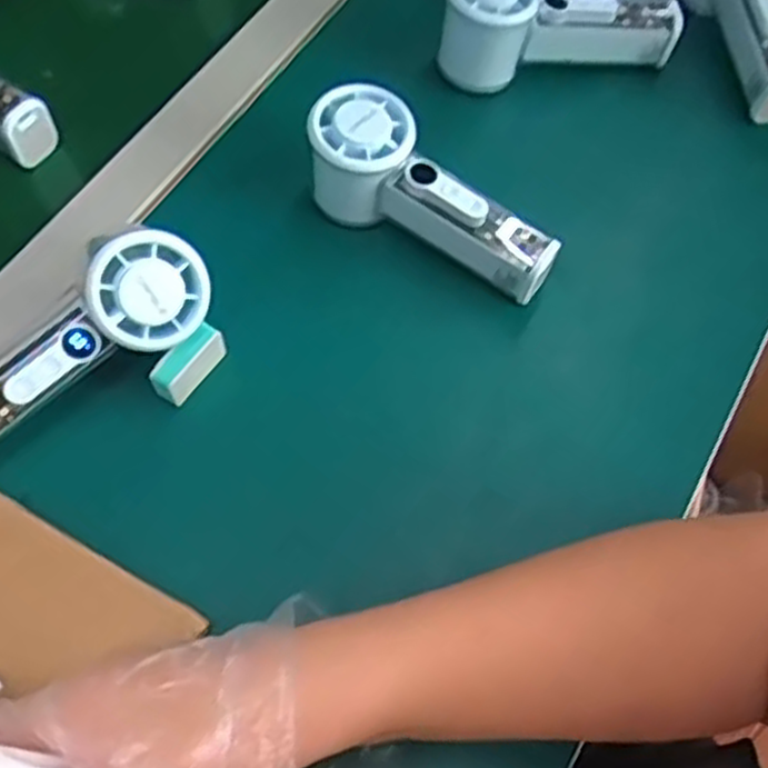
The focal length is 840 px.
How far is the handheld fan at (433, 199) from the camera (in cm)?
47.7
